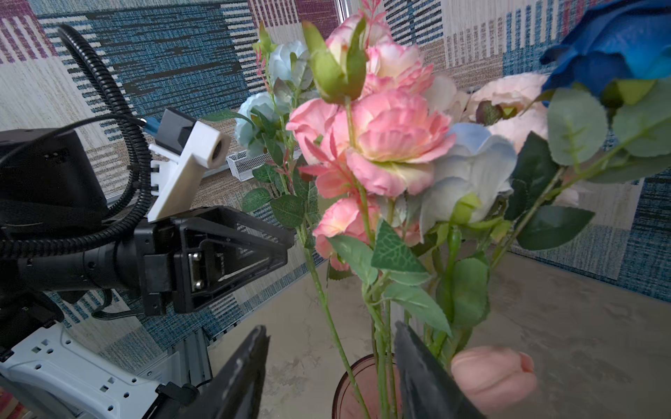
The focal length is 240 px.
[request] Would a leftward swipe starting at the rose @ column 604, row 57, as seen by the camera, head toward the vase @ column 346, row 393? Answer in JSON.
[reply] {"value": "yes"}
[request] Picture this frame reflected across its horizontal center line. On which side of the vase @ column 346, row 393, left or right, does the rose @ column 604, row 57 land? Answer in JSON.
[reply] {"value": "right"}
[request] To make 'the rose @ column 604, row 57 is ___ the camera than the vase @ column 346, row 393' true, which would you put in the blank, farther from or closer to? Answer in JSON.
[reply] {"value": "closer to"}
